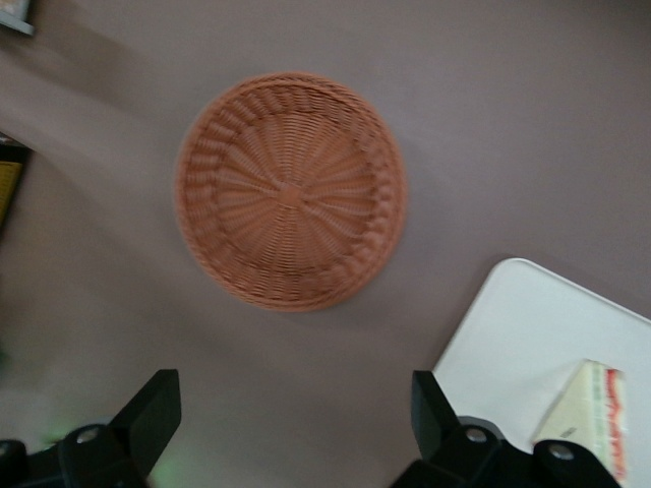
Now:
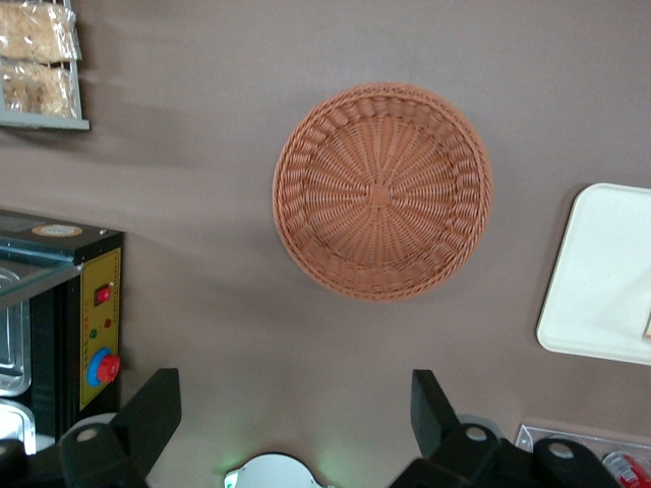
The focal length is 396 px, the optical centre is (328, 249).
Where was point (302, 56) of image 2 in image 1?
[260, 32]
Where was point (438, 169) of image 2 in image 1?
[360, 188]
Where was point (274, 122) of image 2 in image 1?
[213, 88]
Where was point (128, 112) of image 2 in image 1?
[75, 31]
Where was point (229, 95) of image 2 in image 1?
[178, 47]
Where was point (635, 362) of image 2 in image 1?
hidden
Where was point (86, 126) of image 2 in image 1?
[30, 32]
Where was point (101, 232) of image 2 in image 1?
[3, 139]
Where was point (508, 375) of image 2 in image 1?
[376, 437]
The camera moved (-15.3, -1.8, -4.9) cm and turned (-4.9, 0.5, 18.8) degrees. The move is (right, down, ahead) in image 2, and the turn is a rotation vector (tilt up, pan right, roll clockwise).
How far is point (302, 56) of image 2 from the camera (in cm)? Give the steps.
Same point in image 1: (260, 32)
Lens distortion: small
Without the rotation = (260, 32) rotated by (4.9, -0.5, -18.8) degrees = (178, 22)
Disparity in x = 178 - 302 = -124 px
Pixels from centre = 178 - 328 = -150 px
Depth = (focal length × move right - pixels from centre × move ahead) / disparity = (396 × (-15.3) - (-150) × (-4.9)) / (-124) = (-6058.8 - 735) / (-124) = -6793.8 / (-124) = 54.8 cm
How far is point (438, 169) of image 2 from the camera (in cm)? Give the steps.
Same point in image 1: (360, 188)
Lens distortion: small
Without the rotation = (360, 188) rotated by (4.9, -0.5, -18.8) degrees = (330, 147)
Disparity in x = 330 - 438 = -108 px
Pixels from centre = 330 - 328 = 2 px
Depth = (focal length × move right - pixels from centre × move ahead) / disparity = (396 × (-15.3) - 2 × (-4.9)) / (-108) = (-6058.8 - (-9.8)) / (-108) = -6049 / (-108) = 56.0 cm
